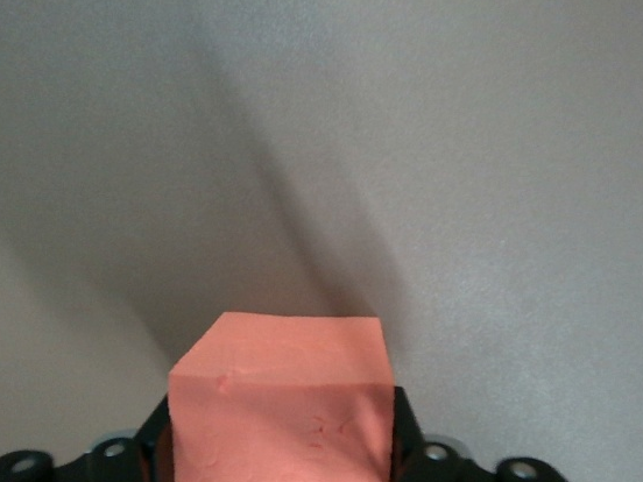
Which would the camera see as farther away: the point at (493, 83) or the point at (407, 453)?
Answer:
The point at (493, 83).
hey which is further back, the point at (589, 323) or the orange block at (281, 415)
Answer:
The point at (589, 323).
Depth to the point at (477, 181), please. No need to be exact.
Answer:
16 cm.
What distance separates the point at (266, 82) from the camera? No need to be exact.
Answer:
16 cm.
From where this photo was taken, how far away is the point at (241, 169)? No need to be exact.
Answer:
17 cm.
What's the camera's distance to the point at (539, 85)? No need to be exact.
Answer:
16 cm.
